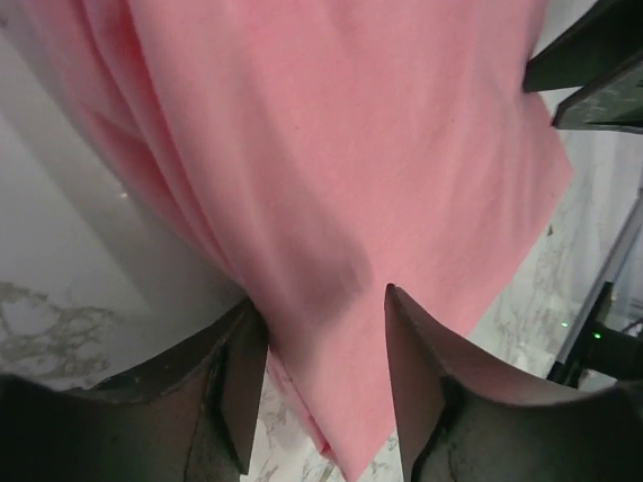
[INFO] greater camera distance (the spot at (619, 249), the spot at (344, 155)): the spot at (619, 249)
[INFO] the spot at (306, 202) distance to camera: 125 mm
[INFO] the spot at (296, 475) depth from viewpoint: 195 mm
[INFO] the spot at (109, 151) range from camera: 103 mm
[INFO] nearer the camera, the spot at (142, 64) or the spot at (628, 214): the spot at (142, 64)
